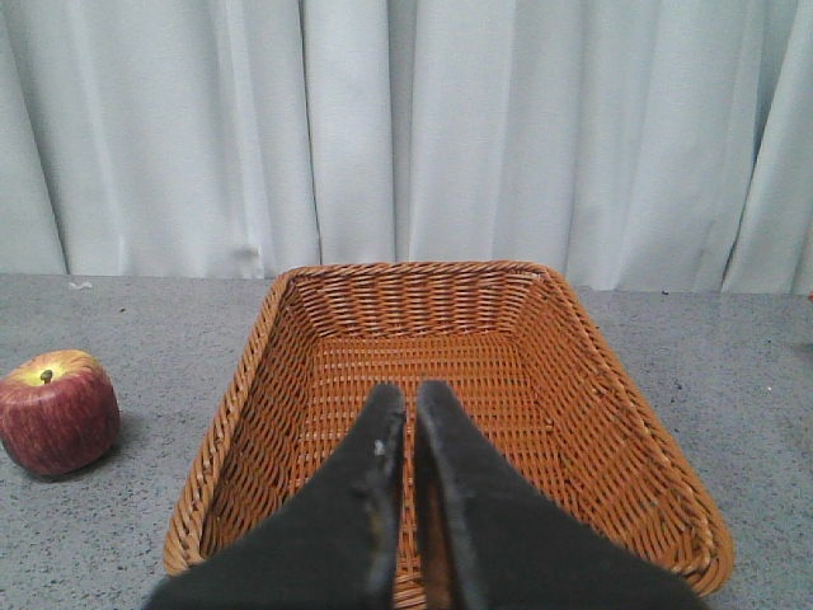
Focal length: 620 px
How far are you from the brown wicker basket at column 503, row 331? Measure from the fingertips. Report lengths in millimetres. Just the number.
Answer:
434
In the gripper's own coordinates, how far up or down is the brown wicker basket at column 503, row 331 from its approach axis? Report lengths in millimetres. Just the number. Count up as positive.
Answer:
-160
